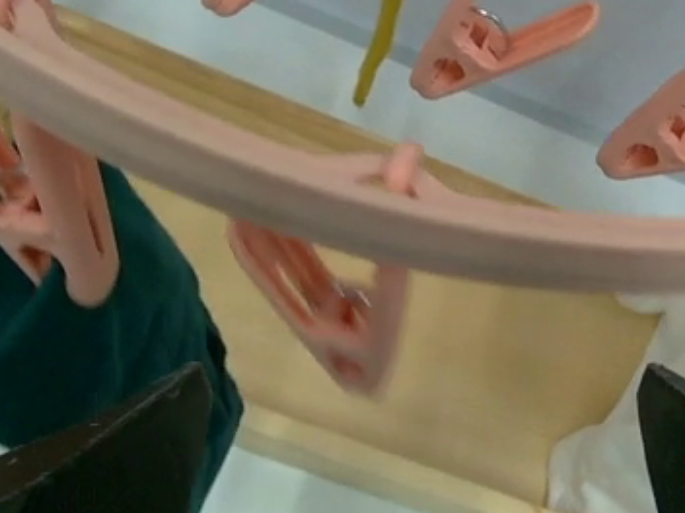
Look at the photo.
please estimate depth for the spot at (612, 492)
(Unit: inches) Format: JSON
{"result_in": 18.1}

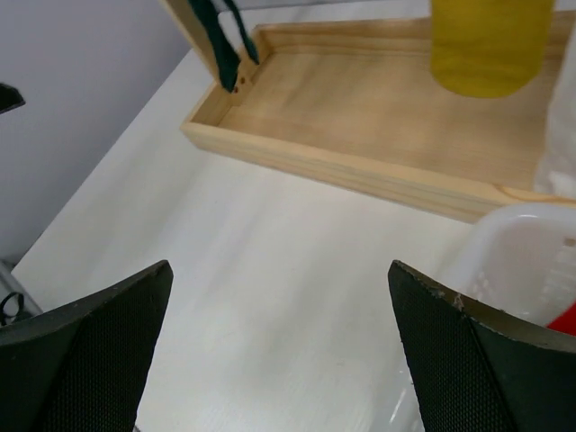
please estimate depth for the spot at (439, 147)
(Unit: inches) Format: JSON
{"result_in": 15.4}

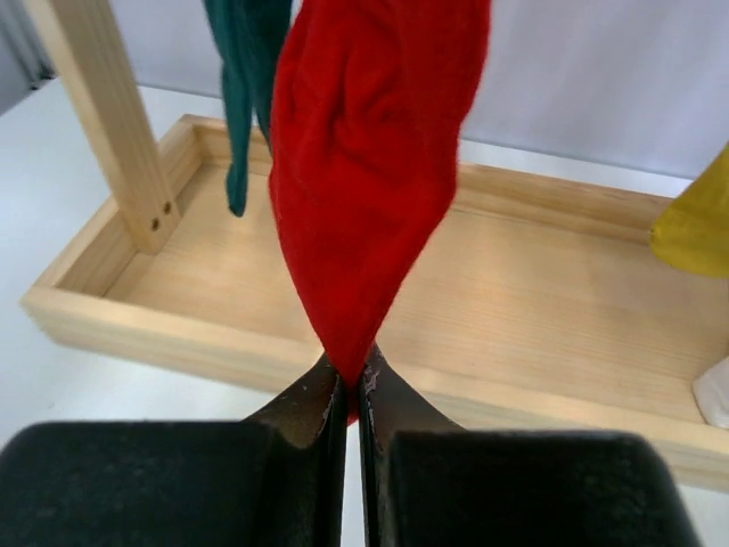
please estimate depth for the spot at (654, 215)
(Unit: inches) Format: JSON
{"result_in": 15.6}

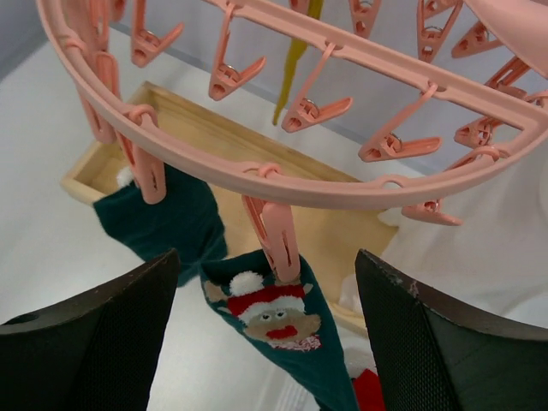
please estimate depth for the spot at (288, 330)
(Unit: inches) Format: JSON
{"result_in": 9.4}

